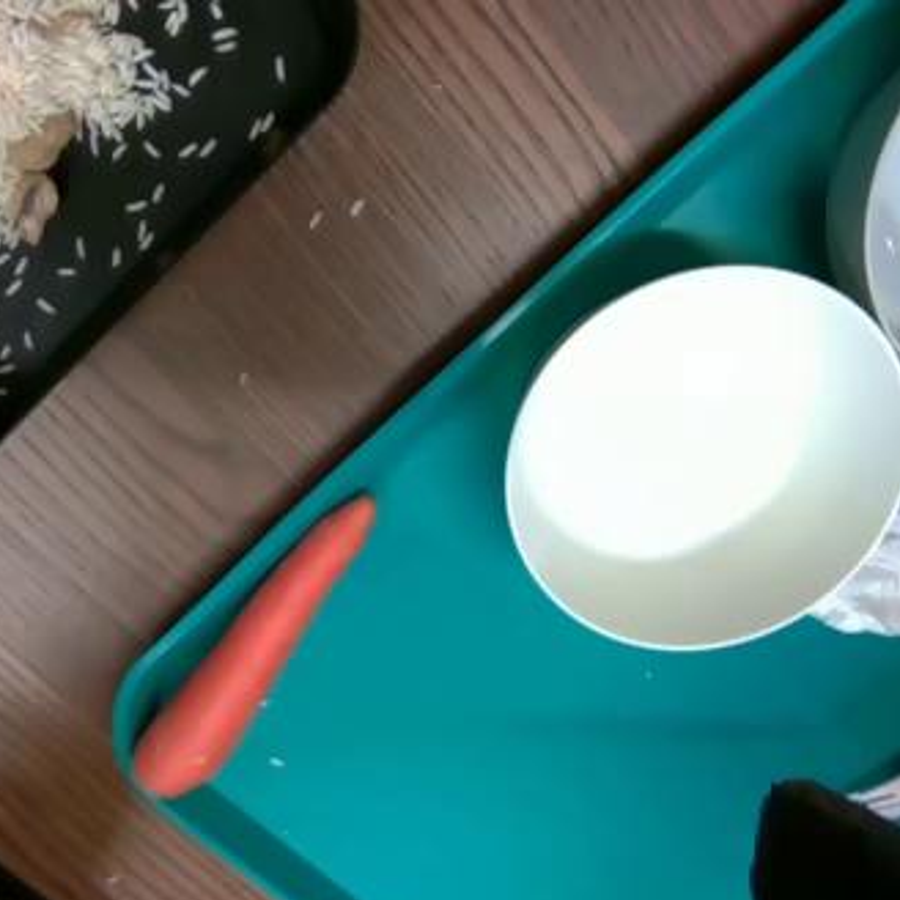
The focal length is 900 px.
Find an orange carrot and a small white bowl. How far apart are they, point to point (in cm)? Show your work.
Orange carrot: at (196, 731), depth ≈ 31.5 cm
Small white bowl: at (712, 440), depth ≈ 30.0 cm
Gap in the image plane ≈ 20.4 cm
Depth gap = 31.5 - 30.0 = 1.5 cm
Distance = √(gap in the image plane² + depth gap²) = √(20.4² + 1.5²) = 20.5 cm
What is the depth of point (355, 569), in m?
0.32
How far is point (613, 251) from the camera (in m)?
0.28
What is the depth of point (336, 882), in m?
0.38
